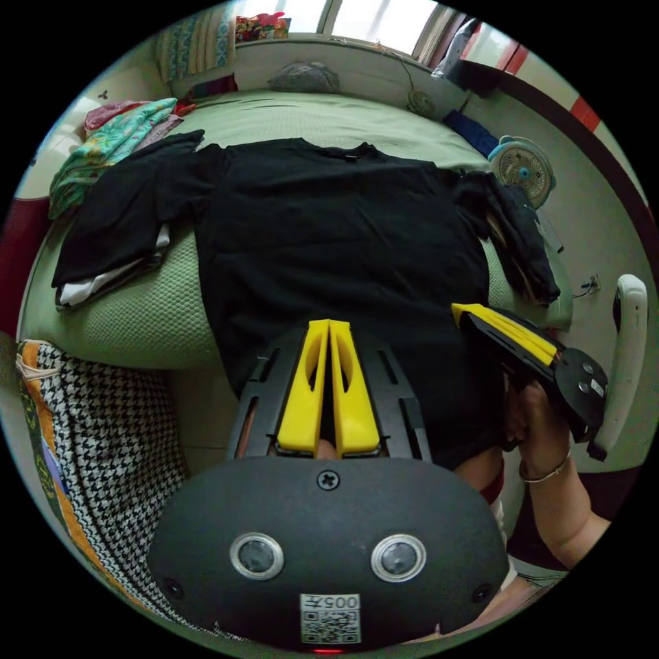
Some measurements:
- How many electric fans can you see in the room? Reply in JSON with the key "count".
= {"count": 1}
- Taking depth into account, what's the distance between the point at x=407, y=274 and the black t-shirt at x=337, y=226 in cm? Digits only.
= 12.2
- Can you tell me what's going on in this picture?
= A fisheye view shows a person using black and yellow hand-held grippers at a bed with a green cover, where a black t-shirt is spread out among other clothes.
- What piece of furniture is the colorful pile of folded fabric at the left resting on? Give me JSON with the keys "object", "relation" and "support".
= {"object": "colorful pile of folded fabric", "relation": "on", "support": "bed"}
